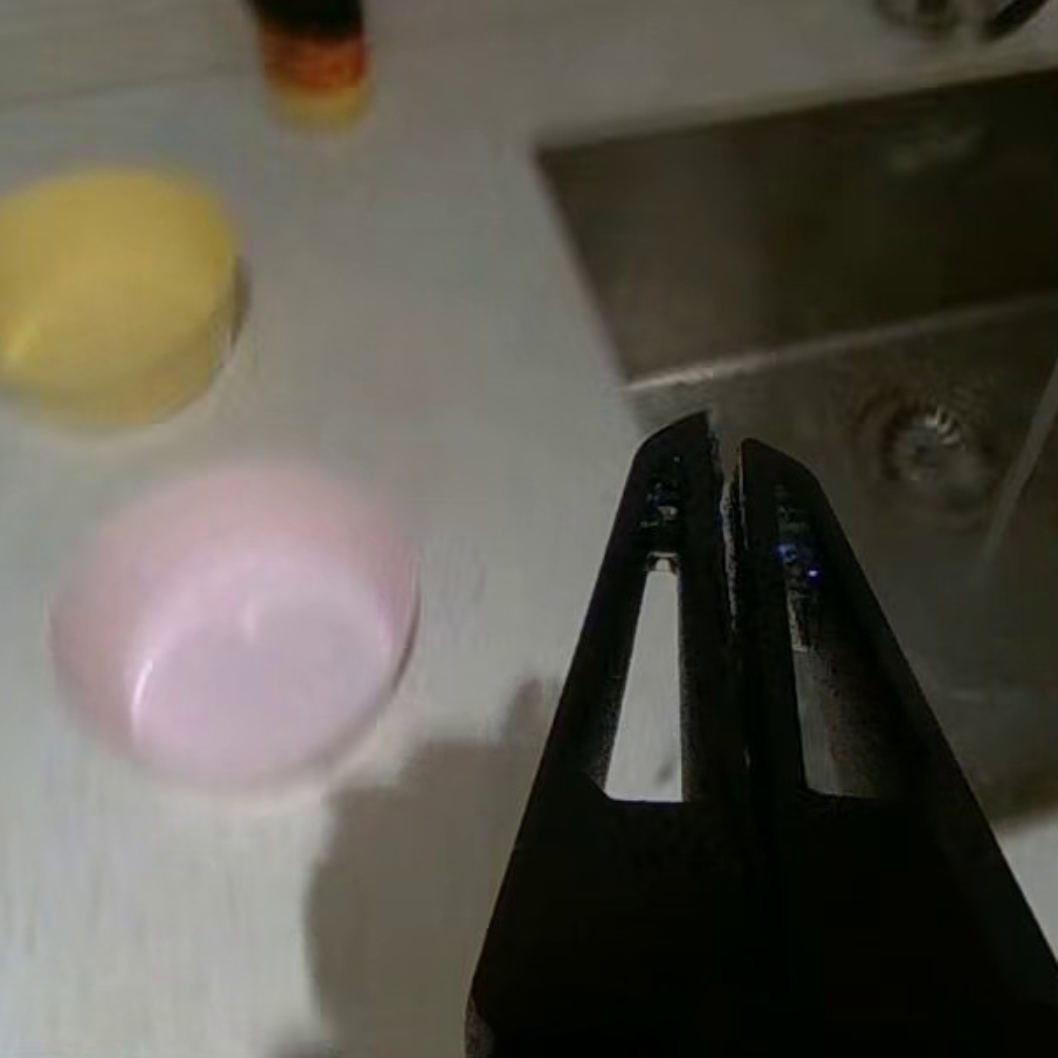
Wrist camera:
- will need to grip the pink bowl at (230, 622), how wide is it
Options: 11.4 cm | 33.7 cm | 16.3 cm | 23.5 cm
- 11.4 cm
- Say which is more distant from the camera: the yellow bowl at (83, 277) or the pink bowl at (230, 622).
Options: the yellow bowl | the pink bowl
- the yellow bowl
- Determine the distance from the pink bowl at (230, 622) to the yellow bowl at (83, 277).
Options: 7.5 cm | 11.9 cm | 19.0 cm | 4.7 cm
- 19.0 cm
